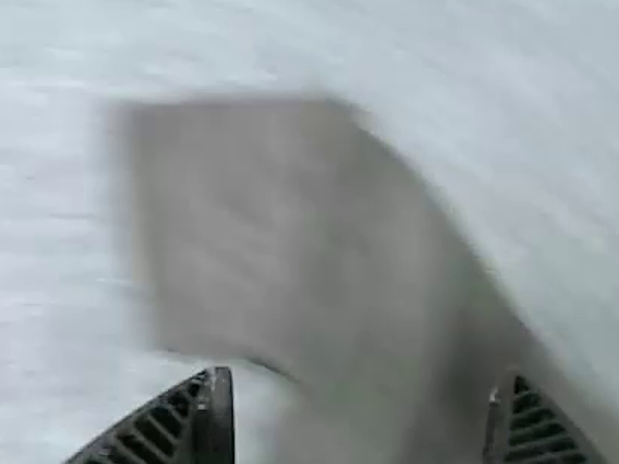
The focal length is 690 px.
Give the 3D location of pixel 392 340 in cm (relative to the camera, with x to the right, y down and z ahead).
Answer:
(3.7, 4.8, 30.3)

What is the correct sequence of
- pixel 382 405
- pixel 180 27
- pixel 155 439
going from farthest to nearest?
pixel 180 27, pixel 382 405, pixel 155 439

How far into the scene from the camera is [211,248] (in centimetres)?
31.6

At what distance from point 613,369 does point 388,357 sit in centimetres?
9.6

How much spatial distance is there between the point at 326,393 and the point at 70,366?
0.112m

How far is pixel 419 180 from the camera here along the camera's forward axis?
0.330 m

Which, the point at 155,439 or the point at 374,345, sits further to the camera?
the point at 374,345

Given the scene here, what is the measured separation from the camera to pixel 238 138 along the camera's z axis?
1.095 feet

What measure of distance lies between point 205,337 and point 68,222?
0.085m

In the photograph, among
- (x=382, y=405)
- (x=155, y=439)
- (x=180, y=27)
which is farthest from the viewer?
(x=180, y=27)

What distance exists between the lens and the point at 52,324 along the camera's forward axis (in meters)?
0.298

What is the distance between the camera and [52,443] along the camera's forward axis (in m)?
0.279

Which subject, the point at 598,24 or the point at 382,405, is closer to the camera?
the point at 382,405

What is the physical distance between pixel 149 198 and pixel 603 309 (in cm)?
21.1

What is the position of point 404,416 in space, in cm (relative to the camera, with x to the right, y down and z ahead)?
(4.0, 7.8, 29.1)

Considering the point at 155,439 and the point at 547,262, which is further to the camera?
the point at 547,262

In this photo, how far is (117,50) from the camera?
34.6 cm

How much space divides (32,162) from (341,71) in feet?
0.511

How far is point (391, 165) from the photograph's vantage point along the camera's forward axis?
33.1cm

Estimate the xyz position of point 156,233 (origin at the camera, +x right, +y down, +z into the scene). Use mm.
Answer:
(-71, 1, 317)

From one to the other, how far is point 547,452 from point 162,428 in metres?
0.060

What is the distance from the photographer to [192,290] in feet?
1.009

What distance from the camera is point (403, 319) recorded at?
1.007 feet
